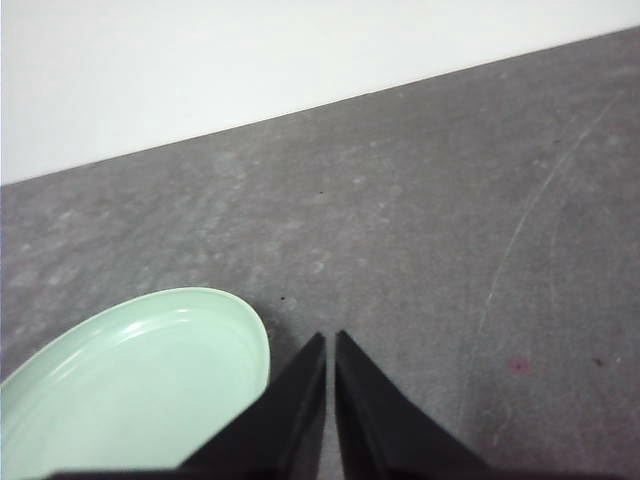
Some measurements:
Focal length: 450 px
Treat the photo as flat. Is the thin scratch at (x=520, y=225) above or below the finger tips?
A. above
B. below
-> A
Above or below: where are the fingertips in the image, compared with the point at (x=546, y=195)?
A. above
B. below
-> B
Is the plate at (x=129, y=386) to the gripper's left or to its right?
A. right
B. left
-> B
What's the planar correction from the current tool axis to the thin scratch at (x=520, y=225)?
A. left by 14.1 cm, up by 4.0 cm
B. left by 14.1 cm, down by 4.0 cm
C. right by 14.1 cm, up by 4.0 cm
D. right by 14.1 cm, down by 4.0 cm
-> D
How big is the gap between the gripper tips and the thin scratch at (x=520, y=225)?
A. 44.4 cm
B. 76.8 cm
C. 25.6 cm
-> C
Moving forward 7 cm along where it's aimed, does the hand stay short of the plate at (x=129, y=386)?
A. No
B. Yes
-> B
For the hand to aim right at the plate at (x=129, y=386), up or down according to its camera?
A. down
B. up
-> A
